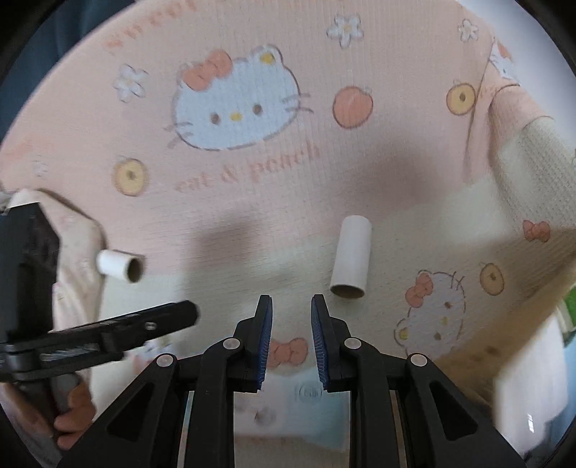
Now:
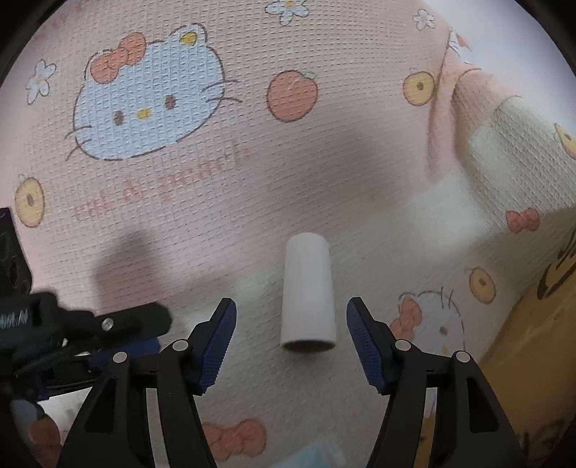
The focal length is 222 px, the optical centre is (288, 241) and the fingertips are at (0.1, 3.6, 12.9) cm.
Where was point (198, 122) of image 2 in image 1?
[280, 126]
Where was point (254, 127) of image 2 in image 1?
[323, 131]
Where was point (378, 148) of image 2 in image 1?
[421, 153]
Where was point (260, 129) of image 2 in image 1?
[327, 133]
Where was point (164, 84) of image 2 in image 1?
[251, 95]
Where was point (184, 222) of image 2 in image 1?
[268, 198]
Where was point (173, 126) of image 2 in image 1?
[260, 127]
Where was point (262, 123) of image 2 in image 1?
[329, 129]
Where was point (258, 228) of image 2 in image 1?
[323, 207]
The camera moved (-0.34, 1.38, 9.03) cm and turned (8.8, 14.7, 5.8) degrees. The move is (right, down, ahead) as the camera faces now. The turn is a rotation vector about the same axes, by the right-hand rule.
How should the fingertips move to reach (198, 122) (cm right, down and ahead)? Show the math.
Match in image 1: (280, 126)
Lens distortion: too large to triangulate
Depth ≈ 18.9 cm
Right of the camera ≈ -9.1 cm
Down from the camera ≈ -12.1 cm
From the fingertips = (right, down, depth) − fingertips = (-9.1, -12.1, 18.9) − (0.1, 3.6, 12.9) = (-9.2, -15.7, 6.0) cm
Between the fingers? no
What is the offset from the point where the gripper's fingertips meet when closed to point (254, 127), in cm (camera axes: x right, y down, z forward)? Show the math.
Match in image 1: (323, 131)
Lens distortion: significant, but it mostly cancels in the depth
With the camera's turn undone = (323, 131) rotated by (-8.8, -14.7, -5.8) degrees = (256, 171)
Shift in y = 171 − 127 = 44 px
Pixels from centre = 171 − 241 = -70 px
Depth = (focal length × move down − pixels from centre × move ahead) / shift = (222 × 1.38 − (-70) × 9.03) / 44 = (306.36 − (-632.1)) / 44 = 938.46 / 44 = 21.3 cm
Right of the camera ≈ -3.6 cm
Down from the camera ≈ -12.2 cm
From the fingertips = (right, down, depth) − fingertips = (-3.6, -12.2, 21.3) − (0.1, 3.6, 12.9) = (-3.7, -15.8, 8.4) cm
Between the fingers? no
